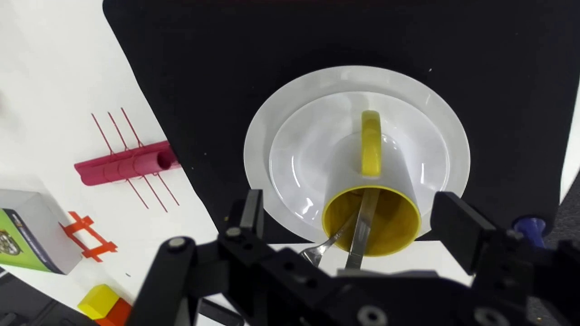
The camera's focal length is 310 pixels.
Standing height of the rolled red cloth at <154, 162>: 2.7 centimeters
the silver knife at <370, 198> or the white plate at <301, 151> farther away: the white plate
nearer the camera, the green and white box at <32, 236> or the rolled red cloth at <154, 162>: the rolled red cloth
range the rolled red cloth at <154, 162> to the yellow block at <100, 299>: 46.9 centimeters
